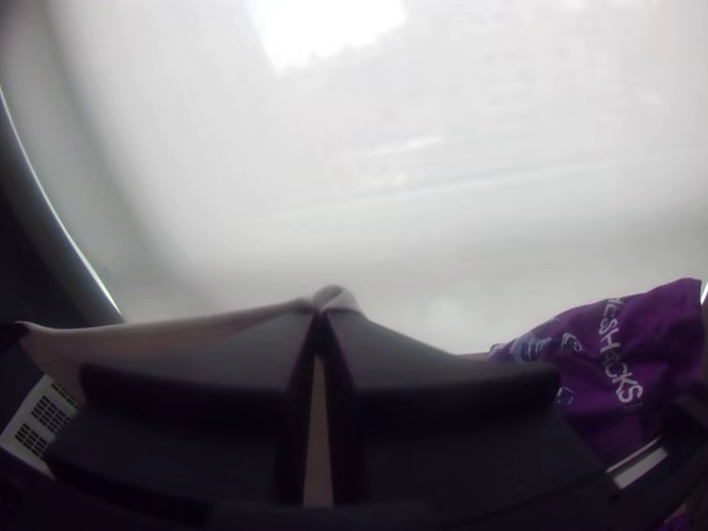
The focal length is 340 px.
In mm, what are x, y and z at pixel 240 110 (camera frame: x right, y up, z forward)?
(-183, 251, 487)

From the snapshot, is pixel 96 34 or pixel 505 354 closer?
pixel 505 354

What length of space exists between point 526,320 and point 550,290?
0.08 m

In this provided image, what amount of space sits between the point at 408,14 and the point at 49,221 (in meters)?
1.34

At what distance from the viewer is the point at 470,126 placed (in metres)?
0.43

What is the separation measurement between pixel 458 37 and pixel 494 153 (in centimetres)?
17.5

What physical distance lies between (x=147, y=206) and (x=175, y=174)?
149 millimetres

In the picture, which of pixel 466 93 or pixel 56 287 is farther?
pixel 56 287

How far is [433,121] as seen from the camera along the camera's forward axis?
0.44m

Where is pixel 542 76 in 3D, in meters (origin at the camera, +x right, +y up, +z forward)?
(0.267, 0.246, 0.356)

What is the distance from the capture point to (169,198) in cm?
64.2

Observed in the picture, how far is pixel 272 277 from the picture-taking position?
0.71 metres

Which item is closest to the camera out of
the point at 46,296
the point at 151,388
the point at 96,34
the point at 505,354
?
the point at 151,388

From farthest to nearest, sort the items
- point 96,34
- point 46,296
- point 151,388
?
1. point 46,296
2. point 96,34
3. point 151,388

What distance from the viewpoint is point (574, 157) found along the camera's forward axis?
1.359 ft

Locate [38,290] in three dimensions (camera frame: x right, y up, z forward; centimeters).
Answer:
(-156.8, -19.2, 114.6)

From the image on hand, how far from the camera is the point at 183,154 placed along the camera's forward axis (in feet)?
1.86

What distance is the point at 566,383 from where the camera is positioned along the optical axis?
283mm

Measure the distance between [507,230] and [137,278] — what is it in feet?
3.23

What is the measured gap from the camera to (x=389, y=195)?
0.53 meters

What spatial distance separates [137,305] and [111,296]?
0.17 meters

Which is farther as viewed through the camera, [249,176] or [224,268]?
[224,268]

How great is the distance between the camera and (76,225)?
823 mm
